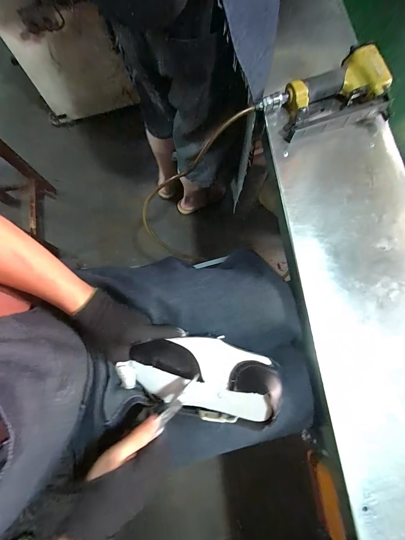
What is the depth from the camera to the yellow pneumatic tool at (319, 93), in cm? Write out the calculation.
Edge pixels: (280, 133), (390, 73)
Physical size across the view ≈ 22.4 cm
Size in pixels = √((390 − 280)² + (133 − 73)²) = 125 px
Focal length ≈ 240 px
Depth = focal length × physical size ÷ size in pixels = 240 × 22.4 ÷ 125 = 43.0 cm
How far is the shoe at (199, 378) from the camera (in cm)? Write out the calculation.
Edge pixels: (116, 372), (281, 381)
Physical size across the view ≈ 24.2 cm
Size in pixels = √((281 − 116)² + (381 − 372)²) = 165 px
Depth = focal length × physical size ÷ size in pixels = 240 × 24.2 ÷ 165 = 35.2 cm
